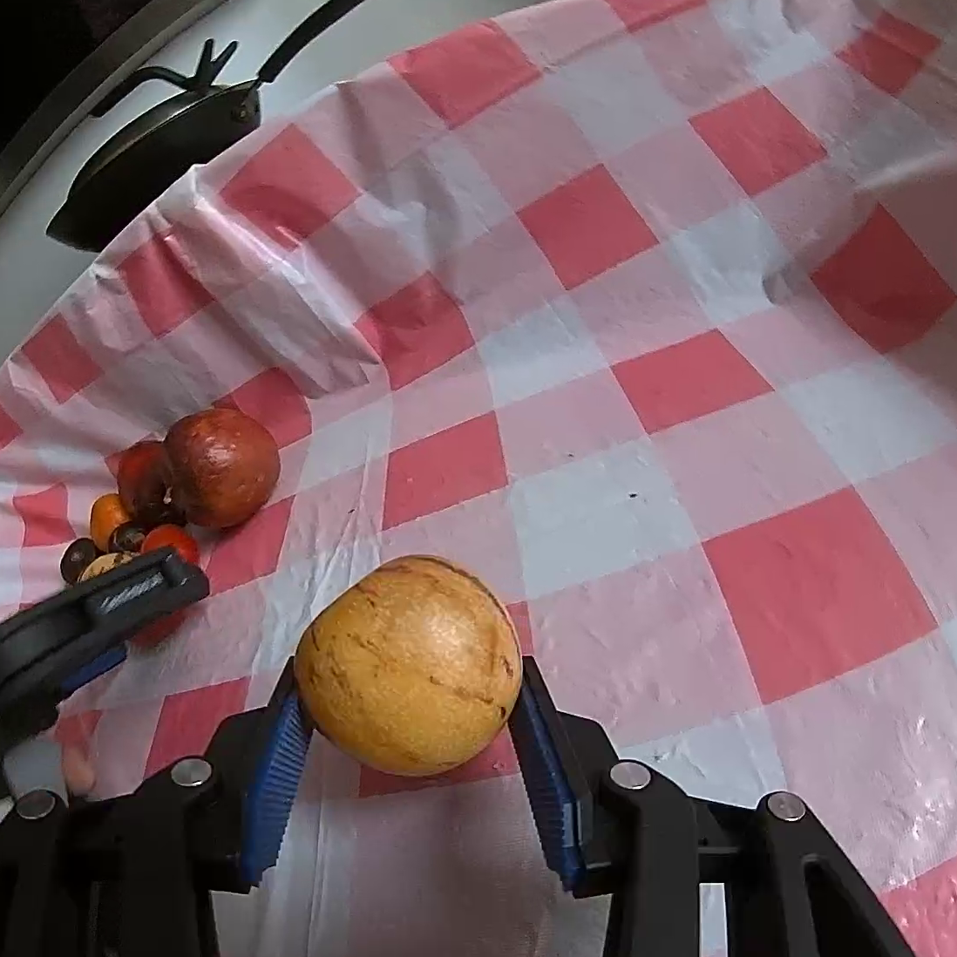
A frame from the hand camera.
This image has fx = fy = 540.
The real-world distance between the large yellow-orange fruit located at (406, 670) and the black frying pan located at (130, 171) is approximately 576mm.
From the viewpoint of this photo, the black frying pan is 397mm away.
The large yellow-orange fruit located at (406, 670) measures 43mm across.
